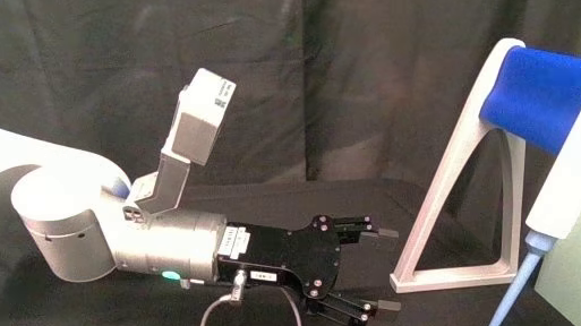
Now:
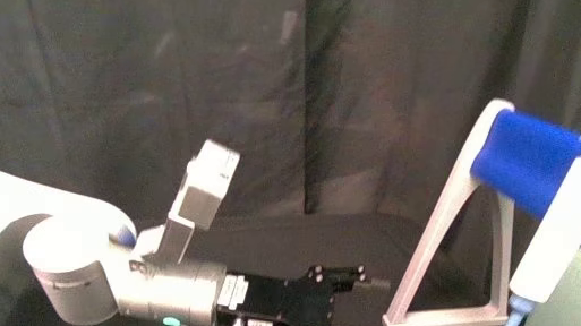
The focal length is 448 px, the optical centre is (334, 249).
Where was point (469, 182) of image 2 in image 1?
[478, 127]
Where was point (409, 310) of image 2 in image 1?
[417, 269]
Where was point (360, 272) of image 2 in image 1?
[367, 222]
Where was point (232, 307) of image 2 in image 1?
[234, 257]
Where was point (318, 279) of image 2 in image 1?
[323, 228]
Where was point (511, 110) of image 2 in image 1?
[522, 46]
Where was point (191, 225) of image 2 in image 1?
[187, 161]
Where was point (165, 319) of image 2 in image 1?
[165, 273]
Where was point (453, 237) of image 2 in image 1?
[459, 200]
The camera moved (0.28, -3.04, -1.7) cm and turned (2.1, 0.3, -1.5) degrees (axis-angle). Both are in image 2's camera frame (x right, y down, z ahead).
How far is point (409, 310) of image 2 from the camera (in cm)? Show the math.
Match in image 1: (417, 269)
Lens distortion: small
Without the rotation = (417, 269) rotated by (-2.1, -0.3, 1.5) degrees = (414, 288)
Shift in y = 288 - 310 = -22 px
Pixels from centre = 288 - 249 = 39 px
Depth = (focal length × move down - pixels from centre × move ahead) / shift = (448 × (-3.04) - 39 × (-1.7)) / (-22) = (-1361.92 - (-66.3)) / (-22) = -1295.62 / (-22) = 58.9 cm
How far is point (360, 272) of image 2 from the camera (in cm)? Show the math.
Match in image 1: (367, 222)
Lens distortion: small
Without the rotation = (367, 222) rotated by (-2.1, -0.3, 1.5) degrees = (365, 239)
Shift in y = 239 - 272 = -33 px
Pixels from centre = 239 - 249 = -10 px
Depth = (focal length × move down - pixels from centre × move ahead) / shift = (448 × (-3.04) - (-10) × (-1.7)) / (-33) = (-1361.92 - 17) / (-33) = -1378.92 / (-33) = 41.8 cm
